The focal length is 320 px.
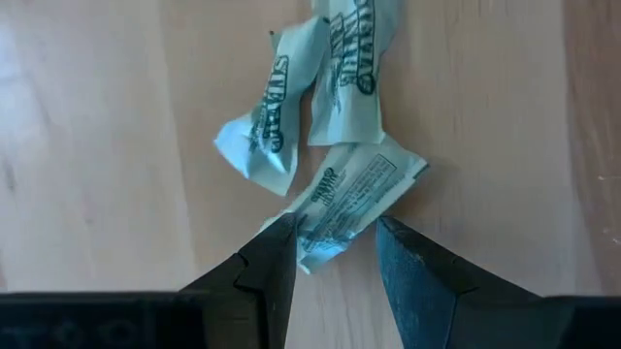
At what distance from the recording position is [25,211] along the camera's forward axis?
0.13 meters

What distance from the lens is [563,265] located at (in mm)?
106

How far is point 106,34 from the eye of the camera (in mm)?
120

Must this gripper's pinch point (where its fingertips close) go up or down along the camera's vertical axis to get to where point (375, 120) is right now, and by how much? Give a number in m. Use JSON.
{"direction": "up", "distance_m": 0.038}

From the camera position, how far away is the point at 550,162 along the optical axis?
0.10 metres

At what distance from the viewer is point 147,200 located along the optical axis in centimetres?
12.4

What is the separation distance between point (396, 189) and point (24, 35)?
0.16 metres

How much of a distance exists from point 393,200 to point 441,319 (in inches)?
1.84

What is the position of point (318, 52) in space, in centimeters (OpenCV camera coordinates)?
(0.2, -4.1, 10.4)

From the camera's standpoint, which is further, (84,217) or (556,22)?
(84,217)

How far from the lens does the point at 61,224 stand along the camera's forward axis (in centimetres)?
12.9

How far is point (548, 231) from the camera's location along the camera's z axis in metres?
0.11

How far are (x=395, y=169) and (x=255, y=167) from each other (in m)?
0.05

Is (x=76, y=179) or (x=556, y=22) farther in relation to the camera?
(x=76, y=179)

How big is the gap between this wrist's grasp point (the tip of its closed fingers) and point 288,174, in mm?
27

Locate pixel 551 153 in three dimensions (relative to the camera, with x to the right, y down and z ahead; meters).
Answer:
(0.079, -0.008, 0.103)

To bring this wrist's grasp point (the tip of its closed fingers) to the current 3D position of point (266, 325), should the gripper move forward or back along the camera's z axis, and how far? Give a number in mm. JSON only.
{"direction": "back", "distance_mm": 45}

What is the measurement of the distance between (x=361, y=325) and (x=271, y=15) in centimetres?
11.8

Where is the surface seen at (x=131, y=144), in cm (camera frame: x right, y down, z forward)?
(-7.1, -1.3, 12.3)

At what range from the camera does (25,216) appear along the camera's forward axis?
0.13 meters

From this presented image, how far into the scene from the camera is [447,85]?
106 mm

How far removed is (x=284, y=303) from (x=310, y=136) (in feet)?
0.18

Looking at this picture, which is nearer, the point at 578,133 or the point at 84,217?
the point at 578,133

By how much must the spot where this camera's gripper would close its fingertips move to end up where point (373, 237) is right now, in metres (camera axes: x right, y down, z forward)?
(0.012, 0.003, 0.004)

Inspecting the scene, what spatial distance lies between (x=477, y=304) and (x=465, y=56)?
0.08 meters
